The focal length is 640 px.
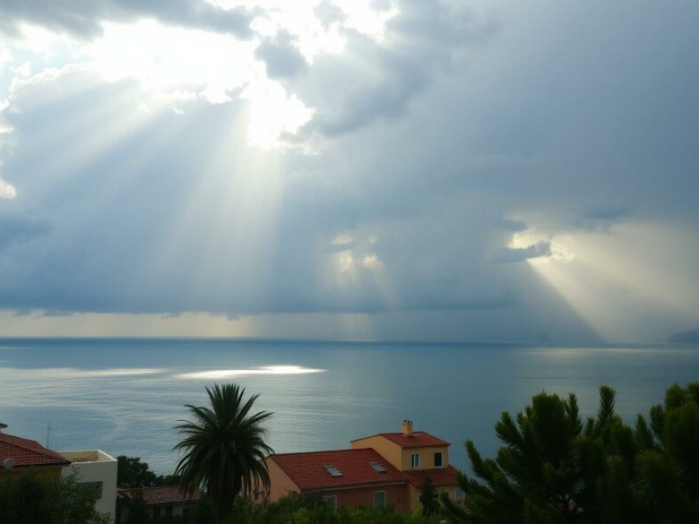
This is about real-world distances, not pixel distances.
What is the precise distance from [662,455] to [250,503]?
19414 mm

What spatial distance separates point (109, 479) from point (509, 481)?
21.4m

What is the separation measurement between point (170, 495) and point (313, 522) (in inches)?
1327

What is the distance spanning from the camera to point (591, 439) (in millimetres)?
11910

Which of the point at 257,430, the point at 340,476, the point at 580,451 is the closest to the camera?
the point at 580,451

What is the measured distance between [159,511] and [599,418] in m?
38.4

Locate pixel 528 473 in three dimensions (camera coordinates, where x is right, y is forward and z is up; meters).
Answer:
(3.46, 12.24, -4.10)

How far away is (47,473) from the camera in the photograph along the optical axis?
21.8 metres

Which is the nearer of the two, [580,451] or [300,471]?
[580,451]

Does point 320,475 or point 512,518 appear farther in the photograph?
point 320,475

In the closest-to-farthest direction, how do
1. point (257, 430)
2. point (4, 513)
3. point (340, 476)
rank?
point (4, 513), point (257, 430), point (340, 476)

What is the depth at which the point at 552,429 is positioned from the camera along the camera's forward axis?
12.2 meters

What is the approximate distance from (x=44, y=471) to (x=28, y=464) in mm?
1048

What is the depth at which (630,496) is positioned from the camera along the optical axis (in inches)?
402

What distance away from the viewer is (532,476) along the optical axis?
12194mm

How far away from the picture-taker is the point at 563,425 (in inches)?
478

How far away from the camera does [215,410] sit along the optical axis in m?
30.5

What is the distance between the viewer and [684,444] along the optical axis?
9917 mm

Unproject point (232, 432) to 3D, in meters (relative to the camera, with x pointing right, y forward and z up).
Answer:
(-5.40, 29.75, -7.89)

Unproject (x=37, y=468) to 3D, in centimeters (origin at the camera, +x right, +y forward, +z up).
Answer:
(-1074, 2234, -710)

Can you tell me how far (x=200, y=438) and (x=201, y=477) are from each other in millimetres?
1743

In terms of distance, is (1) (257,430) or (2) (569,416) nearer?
(2) (569,416)

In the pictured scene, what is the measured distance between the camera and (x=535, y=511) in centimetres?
1123
